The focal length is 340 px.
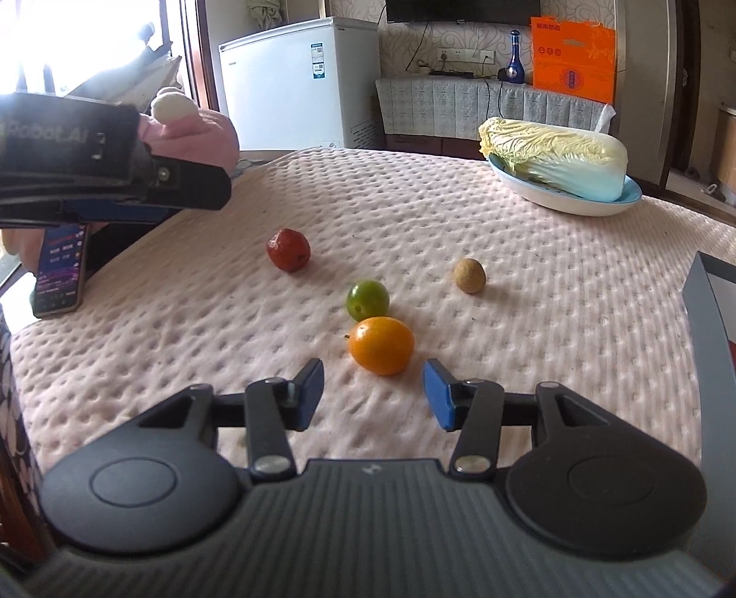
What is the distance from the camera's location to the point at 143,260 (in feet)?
0.99

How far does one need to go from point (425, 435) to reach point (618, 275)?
21.4cm

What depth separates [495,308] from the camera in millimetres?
218

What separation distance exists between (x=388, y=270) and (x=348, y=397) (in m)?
0.11

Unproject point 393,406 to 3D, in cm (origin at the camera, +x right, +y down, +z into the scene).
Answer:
(1.0, 6.2, 16.4)

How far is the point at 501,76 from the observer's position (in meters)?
1.53

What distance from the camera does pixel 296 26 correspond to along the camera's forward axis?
1.32m

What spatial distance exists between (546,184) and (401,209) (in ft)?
0.64

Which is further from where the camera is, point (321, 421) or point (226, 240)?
point (226, 240)

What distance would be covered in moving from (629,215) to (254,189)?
0.47 meters

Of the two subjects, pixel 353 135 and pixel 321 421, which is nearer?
pixel 321 421

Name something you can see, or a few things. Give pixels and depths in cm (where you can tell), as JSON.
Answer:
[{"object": "phone", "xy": [62, 272]}, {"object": "red fruit", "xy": [289, 250], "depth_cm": 25.3}, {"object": "orange fruit", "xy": [382, 345], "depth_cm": 17.1}, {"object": "cabbage", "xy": [552, 157], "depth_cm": 32.9}, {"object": "green fruit", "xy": [367, 300], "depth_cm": 20.5}, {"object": "brown fruit", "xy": [469, 275], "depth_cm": 22.3}]

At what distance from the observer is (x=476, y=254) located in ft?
0.89

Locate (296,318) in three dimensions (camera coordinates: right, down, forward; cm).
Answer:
(-5.1, 2.3, 22.2)

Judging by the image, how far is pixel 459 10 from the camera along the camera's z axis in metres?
1.42

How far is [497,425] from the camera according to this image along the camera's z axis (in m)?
0.07

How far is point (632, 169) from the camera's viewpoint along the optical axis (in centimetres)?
150.7

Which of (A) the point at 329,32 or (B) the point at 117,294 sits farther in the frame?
(A) the point at 329,32
